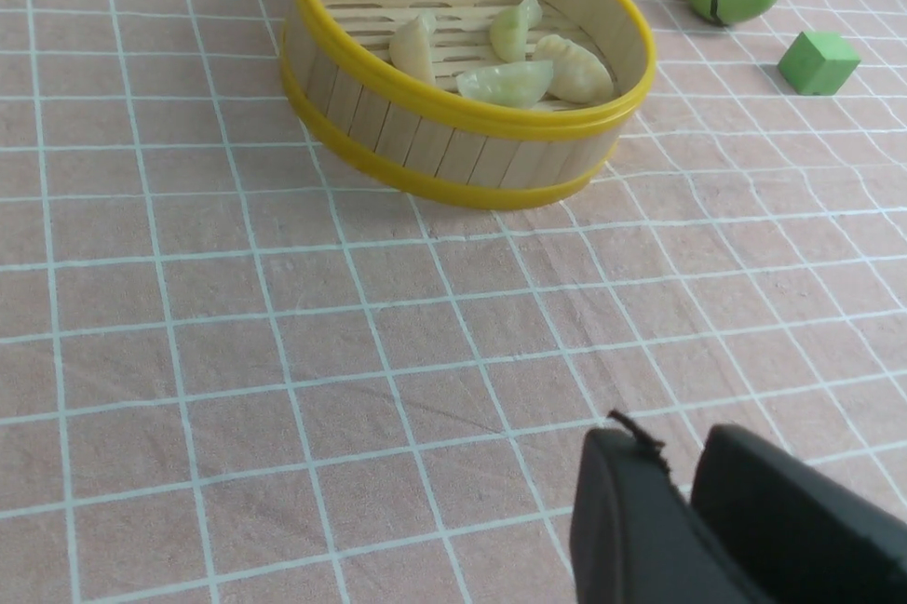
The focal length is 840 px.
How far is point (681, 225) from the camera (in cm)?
54.0
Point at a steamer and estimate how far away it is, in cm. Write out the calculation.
Position in the image: (395, 120)
Endpoints: (281, 71), (655, 71)
Span in the image = 655 − 281 = 374 px
Actual span ≈ 21.6 cm
Distance = focal length × actual span ÷ span in the image = 840 × 21.6 ÷ 374 = 48.5 cm
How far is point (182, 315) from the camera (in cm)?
39.2
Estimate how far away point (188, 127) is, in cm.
47.9
